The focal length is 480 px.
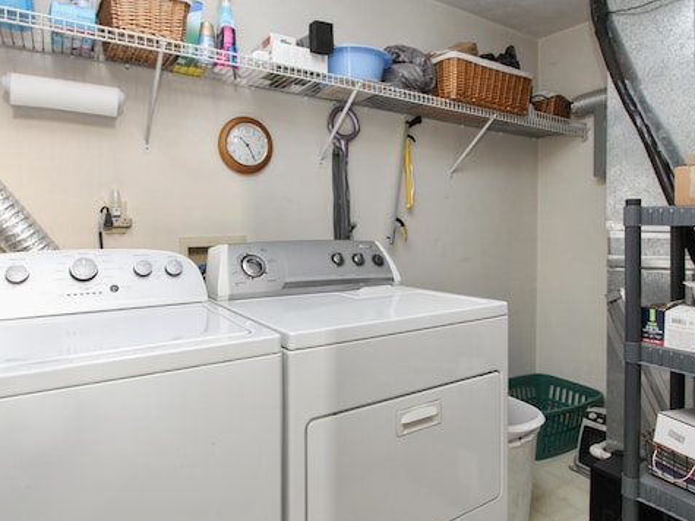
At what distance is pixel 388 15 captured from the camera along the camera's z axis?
2476 millimetres

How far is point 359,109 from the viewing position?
7.72 ft

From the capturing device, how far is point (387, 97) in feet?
6.88

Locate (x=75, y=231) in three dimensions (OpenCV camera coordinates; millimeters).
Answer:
(-979, -102, 1695)

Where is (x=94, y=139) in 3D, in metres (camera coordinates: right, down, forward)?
(-0.93, -0.44, 1.73)

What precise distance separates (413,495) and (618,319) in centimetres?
136

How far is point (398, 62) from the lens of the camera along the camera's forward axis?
7.12ft

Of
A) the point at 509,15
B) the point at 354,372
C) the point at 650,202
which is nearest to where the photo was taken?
the point at 354,372

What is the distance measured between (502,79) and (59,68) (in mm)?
1920

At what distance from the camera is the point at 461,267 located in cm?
280

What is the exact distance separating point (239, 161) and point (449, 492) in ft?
4.79

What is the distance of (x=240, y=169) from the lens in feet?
6.60

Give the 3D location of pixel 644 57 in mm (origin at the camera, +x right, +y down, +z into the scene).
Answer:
(1171, -799, 1912)

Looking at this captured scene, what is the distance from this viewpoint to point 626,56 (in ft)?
6.50

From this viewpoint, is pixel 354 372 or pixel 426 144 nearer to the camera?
pixel 354 372

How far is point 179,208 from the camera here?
189 centimetres

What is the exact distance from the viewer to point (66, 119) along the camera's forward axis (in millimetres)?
1685

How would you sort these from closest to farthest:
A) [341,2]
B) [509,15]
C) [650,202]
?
[650,202] < [341,2] < [509,15]

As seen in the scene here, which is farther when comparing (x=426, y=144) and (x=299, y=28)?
(x=426, y=144)

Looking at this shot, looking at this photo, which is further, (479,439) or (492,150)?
(492,150)

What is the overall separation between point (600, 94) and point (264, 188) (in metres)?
2.02

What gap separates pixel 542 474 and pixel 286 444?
1.94m

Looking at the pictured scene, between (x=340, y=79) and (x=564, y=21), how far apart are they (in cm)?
178
